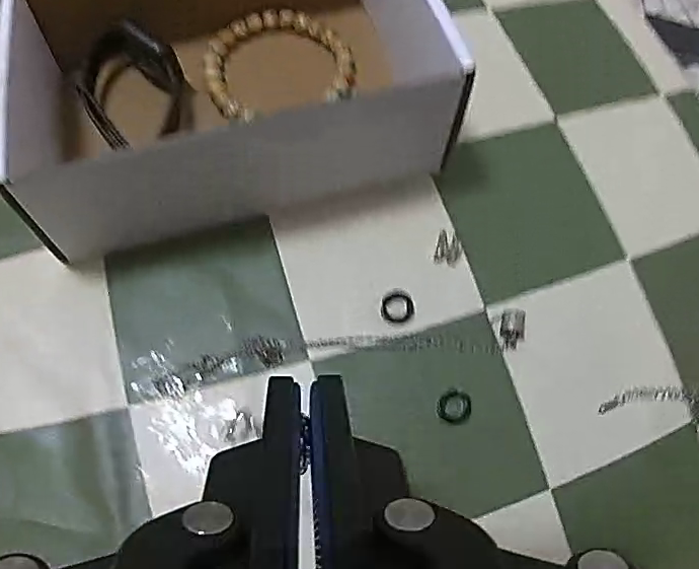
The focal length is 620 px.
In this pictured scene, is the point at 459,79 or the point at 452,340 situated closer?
the point at 459,79

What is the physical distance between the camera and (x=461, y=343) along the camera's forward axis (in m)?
0.254

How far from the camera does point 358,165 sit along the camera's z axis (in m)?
0.255

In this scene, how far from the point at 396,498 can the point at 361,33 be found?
27.5cm

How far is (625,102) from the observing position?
0.305m

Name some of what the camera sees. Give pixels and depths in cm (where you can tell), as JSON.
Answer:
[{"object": "black band", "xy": [133, 78]}, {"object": "open white cardboard box", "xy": [233, 159], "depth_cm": 22.4}, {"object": "beige beaded bracelet", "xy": [280, 62]}]

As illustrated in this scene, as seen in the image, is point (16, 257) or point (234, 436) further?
point (16, 257)

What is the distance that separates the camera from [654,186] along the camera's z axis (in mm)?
287

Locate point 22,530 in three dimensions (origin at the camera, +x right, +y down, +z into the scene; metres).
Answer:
(-0.130, 0.104, 0.215)

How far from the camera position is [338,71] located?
29.5 centimetres

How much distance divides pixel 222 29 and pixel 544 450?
0.259 m

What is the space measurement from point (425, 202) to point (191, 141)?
0.114 metres

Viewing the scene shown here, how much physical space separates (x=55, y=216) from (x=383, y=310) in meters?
0.137

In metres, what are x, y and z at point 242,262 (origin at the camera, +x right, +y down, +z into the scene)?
(-0.045, -0.009, 0.263)

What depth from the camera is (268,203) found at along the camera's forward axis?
26.1cm

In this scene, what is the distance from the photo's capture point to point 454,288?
263mm

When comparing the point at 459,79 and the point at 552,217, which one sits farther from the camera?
the point at 552,217

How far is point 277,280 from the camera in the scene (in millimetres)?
261
